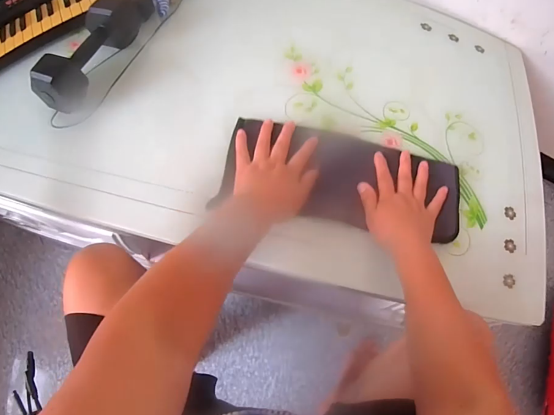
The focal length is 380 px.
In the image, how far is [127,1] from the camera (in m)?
0.59

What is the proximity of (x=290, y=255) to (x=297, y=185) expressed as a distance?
0.326 feet

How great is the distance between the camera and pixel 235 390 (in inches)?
33.78

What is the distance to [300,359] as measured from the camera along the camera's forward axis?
2.961 ft

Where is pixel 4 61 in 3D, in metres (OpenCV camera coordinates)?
(-0.561, -0.308, 0.580)

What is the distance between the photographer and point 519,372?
97.3 centimetres

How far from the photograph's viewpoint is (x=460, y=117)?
2.166 ft

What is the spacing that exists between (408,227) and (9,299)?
1.05 m

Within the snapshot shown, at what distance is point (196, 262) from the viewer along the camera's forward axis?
36.7 cm

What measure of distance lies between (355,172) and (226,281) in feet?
0.91

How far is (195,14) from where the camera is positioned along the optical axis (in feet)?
2.25

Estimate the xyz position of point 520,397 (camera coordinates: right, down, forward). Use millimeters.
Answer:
(813, 631, 949)

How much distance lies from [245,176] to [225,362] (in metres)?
0.56

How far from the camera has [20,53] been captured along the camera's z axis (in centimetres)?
59.0

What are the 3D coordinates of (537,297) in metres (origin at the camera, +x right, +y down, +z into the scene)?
(0.462, 0.154, 0.539)

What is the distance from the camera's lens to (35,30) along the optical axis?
594 millimetres
